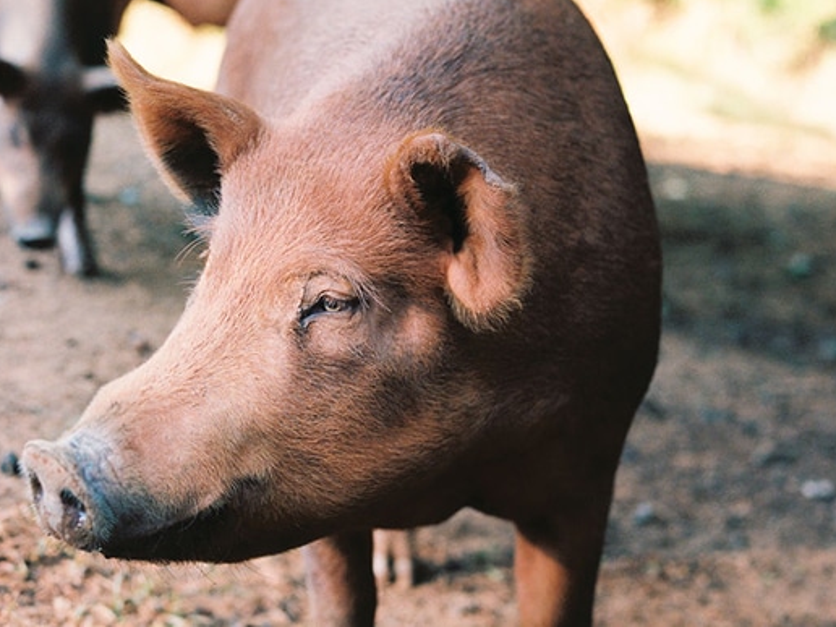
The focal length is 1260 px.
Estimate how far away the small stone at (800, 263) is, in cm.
872.7
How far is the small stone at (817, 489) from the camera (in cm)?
600.0
